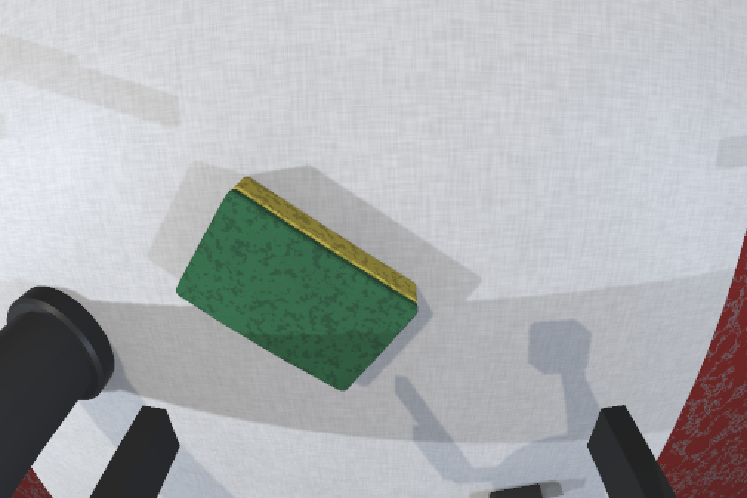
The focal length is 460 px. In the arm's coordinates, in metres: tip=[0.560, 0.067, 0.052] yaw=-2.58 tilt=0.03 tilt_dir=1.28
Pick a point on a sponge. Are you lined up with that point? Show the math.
Sponge: at (296, 287)
Going straight down, the gripper lands at: (390, 207)
Gap right in the picture ≈ -0.044 m
Gap up in the picture ≈ -0.030 m
Picture right, in the arm's axes = (cos(yaw), sin(yaw)) = (cos(-2.58), sin(-2.58)) = (-0.846, -0.533)
Picture up, in the arm's axes = (-sin(yaw), cos(yaw)) = (0.533, -0.846)
Move = gap right × picture right + gap up × picture up = -0.044 × (-0.846, -0.533) + (-0.030) × (0.533, -0.846) = (0.021, 0.049) m
Goal = tip + move = (0.560, 0.067) + (0.021, 0.049) = (0.581, 0.116) m
Distance to move = √(0.021² + 0.049²) = 0.053 m
Lined up (within 0.02 m)? 0.053 ≥ 0.02, so no
